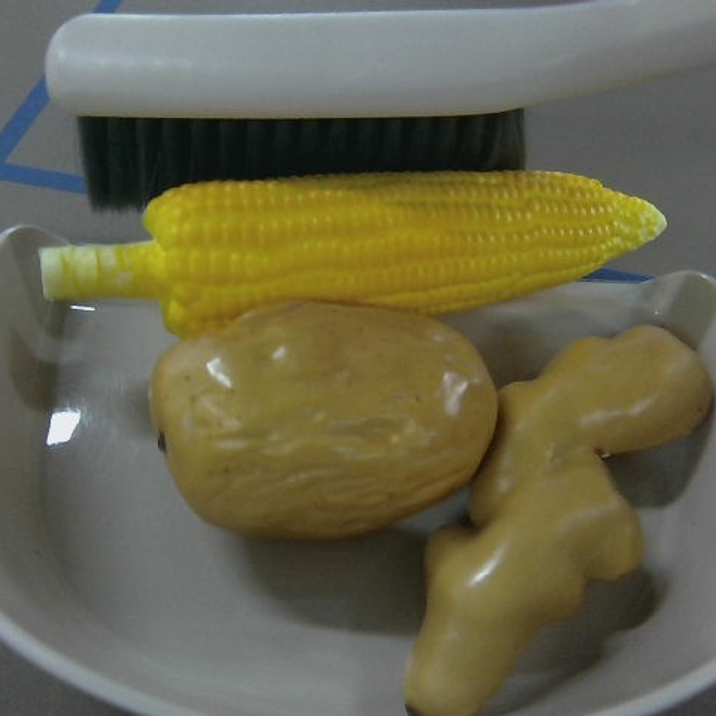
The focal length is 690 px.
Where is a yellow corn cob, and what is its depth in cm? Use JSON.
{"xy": [424, 242], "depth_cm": 18.6}
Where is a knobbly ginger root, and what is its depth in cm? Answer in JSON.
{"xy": [554, 528], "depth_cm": 17.7}
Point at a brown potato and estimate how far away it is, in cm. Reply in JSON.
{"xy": [315, 421], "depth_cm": 16.2}
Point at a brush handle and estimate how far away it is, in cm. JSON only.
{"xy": [388, 63], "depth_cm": 15.9}
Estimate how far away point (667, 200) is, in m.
0.304
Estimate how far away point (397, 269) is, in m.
0.185
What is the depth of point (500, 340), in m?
0.248
